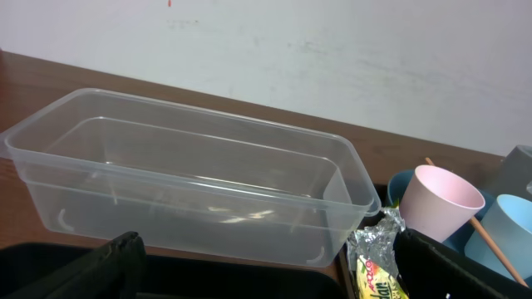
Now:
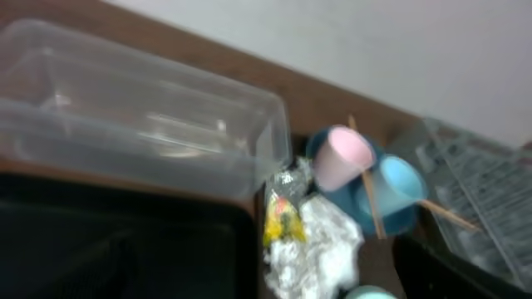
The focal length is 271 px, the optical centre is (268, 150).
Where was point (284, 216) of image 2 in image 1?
[381, 286]
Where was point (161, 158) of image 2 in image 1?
[215, 214]
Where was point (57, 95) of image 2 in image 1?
[108, 161]
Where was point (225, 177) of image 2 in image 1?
[295, 235]
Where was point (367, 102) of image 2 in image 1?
[436, 145]
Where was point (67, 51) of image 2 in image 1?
[119, 114]
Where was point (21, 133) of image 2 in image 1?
[61, 195]
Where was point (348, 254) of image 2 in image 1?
out of view
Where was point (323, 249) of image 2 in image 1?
out of view
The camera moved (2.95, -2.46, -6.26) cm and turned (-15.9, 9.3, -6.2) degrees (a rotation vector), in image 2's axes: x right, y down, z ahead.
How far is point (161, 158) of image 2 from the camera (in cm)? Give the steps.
Match in image 1: (215, 214)
Lens distortion: small
With the camera's turn undone = (215, 214) rotated by (15.9, -9.3, 6.2) degrees = (166, 130)
Disparity in y = 130 - 158 = -28 px
Pixels from centre = 130 - 150 = -20 px
Depth = (focal length × move down - pixels from centre × move ahead) / disparity = (271 × (-2.46) - (-20) × (-6.26)) / (-28) = (-666.66 - 125.2) / (-28) = -791.86 / (-28) = 28.3 cm
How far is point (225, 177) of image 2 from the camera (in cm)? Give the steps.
Match in image 1: (295, 235)
Lens distortion: small
With the camera's turn undone = (295, 235) rotated by (15.9, -9.3, 6.2) degrees = (246, 157)
Disparity in x = 246 - 225 = 21 px
Pixels from centre = 246 - 268 = -22 px
Depth = (focal length × move right - pixels from centre × move ahead) / disparity = (271 × 2.95 - (-22) × (-6.26)) / 21 = (799.45 - 137.72) / 21 = 661.73 / 21 = 31.5 cm
